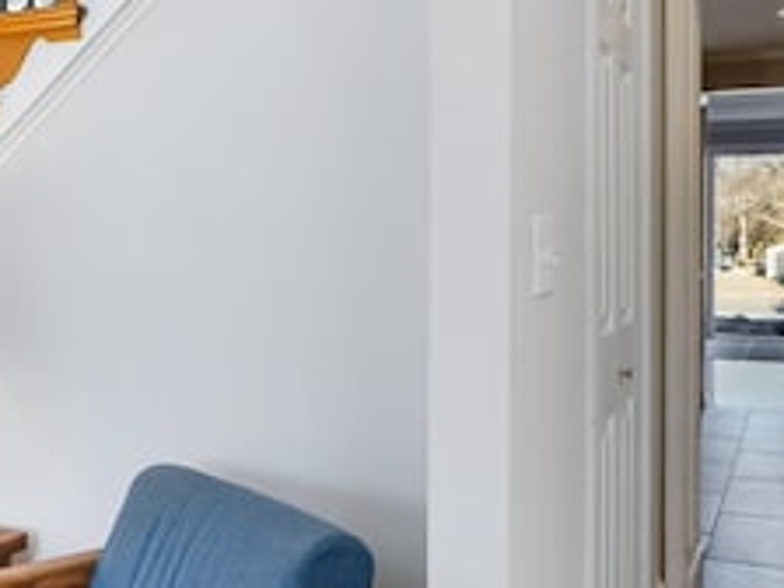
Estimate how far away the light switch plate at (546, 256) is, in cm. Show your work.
Opposite edges: (546, 213), (545, 297)
True span ≈ 13.2 cm
Apparent span = √((546 − 545)² + (297 − 213)²) = 84 px
Focal length ≈ 970 px
Depth = focal length × true span ÷ apparent span = 970 × 13.2 ÷ 84 = 152.4 cm
